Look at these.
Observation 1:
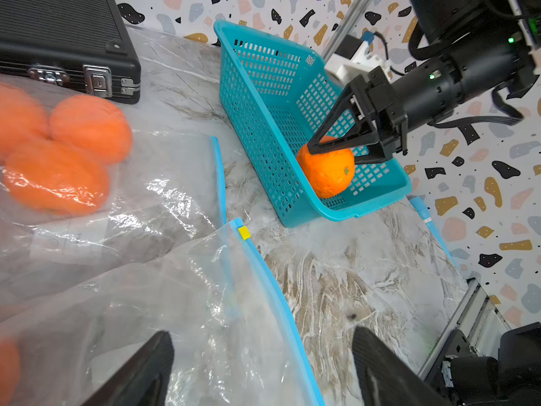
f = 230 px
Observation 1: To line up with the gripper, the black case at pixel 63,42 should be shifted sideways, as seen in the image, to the right.
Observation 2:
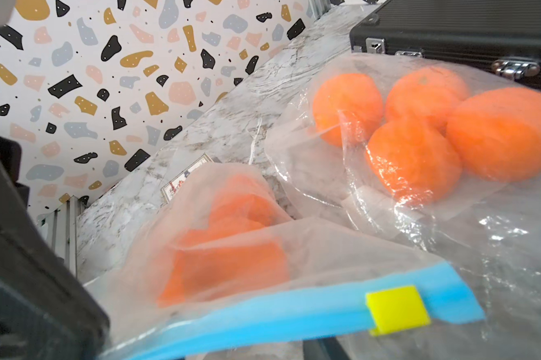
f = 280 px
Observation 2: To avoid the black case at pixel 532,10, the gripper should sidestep left.
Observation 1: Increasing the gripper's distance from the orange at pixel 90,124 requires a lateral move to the right.
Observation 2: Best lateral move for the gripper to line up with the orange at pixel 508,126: right.
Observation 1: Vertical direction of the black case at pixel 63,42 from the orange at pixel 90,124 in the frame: up
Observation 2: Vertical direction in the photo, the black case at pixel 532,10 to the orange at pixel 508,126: down.
